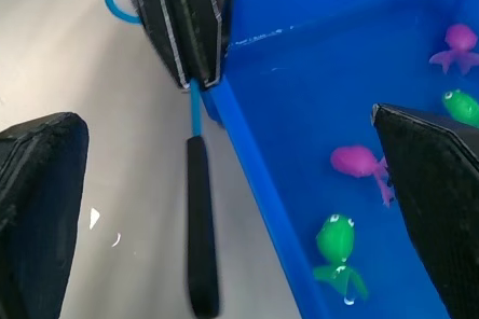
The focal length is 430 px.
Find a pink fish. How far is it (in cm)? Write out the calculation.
Location: (461, 38)
Opposite edges: (437, 63), (476, 42)
Size in the image = √((476 − 437)² + (63 − 42)²) = 44 px
Real size ≈ 2.8 cm
Distance = focal length × real size / size in the image = 430 × 2.8 / 44 = 27.4 cm
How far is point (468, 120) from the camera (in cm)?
23.9
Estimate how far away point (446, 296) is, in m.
0.073
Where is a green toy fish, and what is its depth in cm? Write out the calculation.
Location: (336, 236)
Opposite edges: (327, 220), (344, 300)
Size in the image = √((344 − 327)² + (300 − 220)²) = 82 px
Real size ≈ 3.7 cm
Distance = focal length × real size / size in the image = 430 × 3.7 / 82 = 19.4 cm
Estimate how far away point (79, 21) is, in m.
0.375
